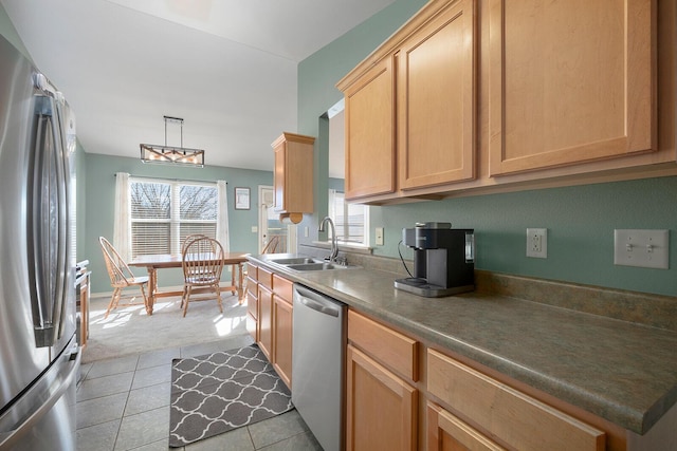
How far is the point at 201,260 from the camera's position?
13.4ft

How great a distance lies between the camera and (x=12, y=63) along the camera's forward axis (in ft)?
2.94

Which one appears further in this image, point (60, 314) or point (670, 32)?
point (60, 314)

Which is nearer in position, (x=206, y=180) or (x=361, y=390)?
(x=361, y=390)

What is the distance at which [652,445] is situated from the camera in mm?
539

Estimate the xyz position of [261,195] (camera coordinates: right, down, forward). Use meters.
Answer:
(-1.62, -0.63, 6.07)

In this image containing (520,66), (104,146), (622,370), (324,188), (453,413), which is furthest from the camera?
(104,146)

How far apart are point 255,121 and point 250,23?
5.70ft

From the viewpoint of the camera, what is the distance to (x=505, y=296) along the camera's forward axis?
3.90 ft

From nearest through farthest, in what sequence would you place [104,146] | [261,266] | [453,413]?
[453,413] < [261,266] < [104,146]

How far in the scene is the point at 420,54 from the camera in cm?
127

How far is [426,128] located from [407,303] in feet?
2.46

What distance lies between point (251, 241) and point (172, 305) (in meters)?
2.05

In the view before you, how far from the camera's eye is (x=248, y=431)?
5.32 ft

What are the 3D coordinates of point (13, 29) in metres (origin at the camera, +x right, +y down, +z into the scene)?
(-2.36, -1.43, 2.08)

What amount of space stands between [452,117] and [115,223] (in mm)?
5631

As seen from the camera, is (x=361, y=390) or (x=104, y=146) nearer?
(x=361, y=390)

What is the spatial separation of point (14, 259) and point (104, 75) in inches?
104

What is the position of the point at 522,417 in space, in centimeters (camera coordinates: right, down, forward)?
(39, 41, 61)

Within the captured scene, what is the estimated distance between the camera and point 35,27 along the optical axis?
2.10 m

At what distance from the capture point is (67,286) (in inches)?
46.6

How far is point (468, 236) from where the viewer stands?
50.0 inches

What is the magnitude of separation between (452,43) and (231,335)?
10.3 feet
